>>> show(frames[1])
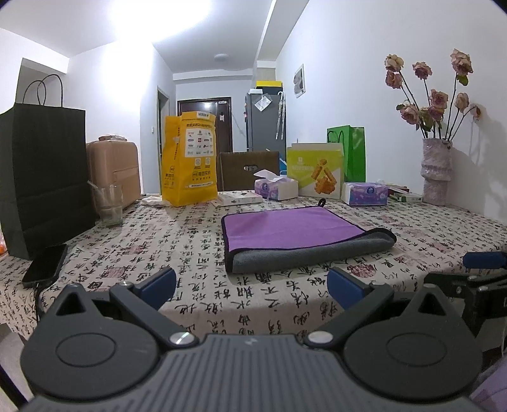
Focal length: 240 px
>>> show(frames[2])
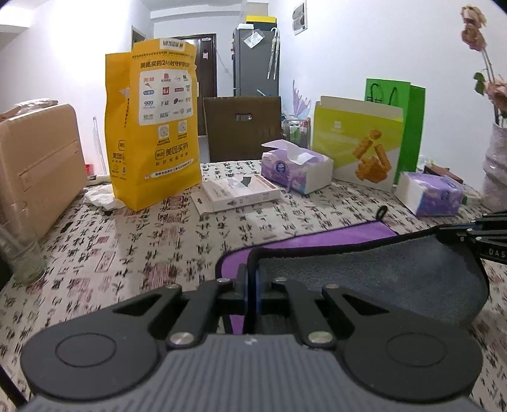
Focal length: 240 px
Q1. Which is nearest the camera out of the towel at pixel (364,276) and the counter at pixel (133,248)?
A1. Looks like the towel.

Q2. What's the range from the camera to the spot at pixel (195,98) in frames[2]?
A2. It's roughly 0.420 meters from the lens.

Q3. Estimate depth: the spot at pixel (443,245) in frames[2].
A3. It's about 0.285 meters away.

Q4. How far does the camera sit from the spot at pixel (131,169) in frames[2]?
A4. 0.373 meters.

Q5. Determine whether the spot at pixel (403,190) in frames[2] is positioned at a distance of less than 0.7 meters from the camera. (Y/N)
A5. Y

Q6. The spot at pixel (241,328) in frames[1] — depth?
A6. Around 0.244 meters.

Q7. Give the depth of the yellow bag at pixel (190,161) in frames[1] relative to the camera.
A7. Its depth is about 0.716 meters.

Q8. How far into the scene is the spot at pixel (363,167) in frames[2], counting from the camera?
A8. The camera is 0.489 meters from the spot at pixel (363,167) in frames[2].

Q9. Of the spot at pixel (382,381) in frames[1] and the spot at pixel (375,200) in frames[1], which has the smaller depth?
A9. The spot at pixel (382,381) in frames[1], by the look of it.

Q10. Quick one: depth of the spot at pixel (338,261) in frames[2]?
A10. It's roughly 0.268 meters from the lens.

